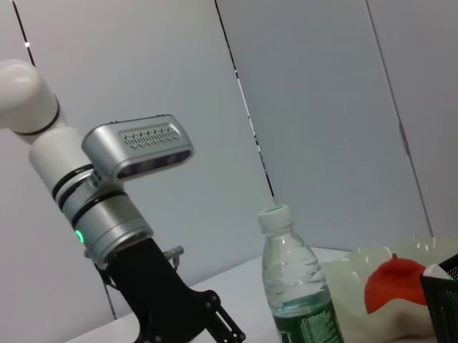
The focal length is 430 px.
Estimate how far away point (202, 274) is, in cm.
92.4
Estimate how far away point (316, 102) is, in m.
0.772
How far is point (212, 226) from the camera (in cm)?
93.8
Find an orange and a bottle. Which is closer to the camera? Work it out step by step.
Orange: at (393, 286), depth: about 46.8 cm
Bottle: at (294, 286), depth: about 39.8 cm
Comparison: 39.8 < 46.8
Answer: bottle
